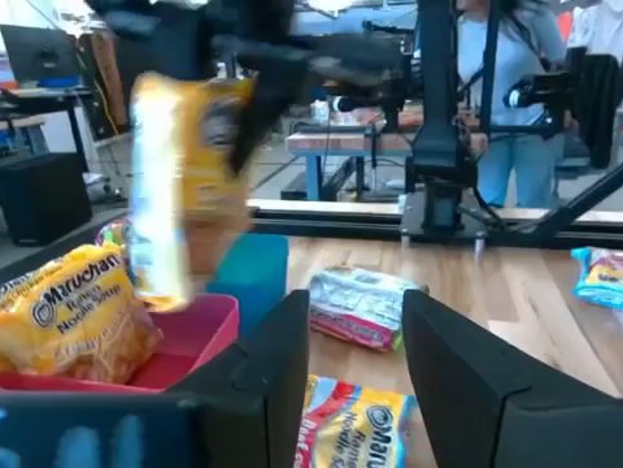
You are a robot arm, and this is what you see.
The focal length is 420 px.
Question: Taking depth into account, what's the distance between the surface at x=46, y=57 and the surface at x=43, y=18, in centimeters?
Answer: Approximately 47.3 centimeters.

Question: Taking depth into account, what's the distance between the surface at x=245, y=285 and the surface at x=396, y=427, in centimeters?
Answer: Approximately 19.4 centimeters.

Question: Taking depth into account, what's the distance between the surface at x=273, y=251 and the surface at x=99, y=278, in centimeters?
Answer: Approximately 20.3 centimeters.

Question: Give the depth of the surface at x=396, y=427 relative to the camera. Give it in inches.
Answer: The surface at x=396, y=427 sits about 11.3 inches away.

